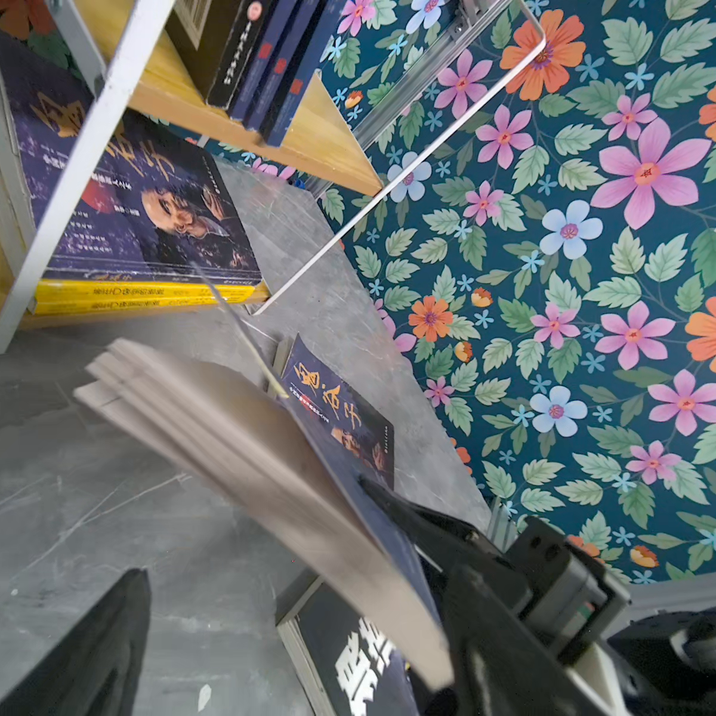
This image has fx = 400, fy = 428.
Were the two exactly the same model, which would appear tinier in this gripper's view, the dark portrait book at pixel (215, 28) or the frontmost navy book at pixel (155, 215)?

the frontmost navy book

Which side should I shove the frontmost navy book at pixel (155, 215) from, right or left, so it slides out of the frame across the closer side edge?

right

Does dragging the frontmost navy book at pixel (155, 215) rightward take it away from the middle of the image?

no

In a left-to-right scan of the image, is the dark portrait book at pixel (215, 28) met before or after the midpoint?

before

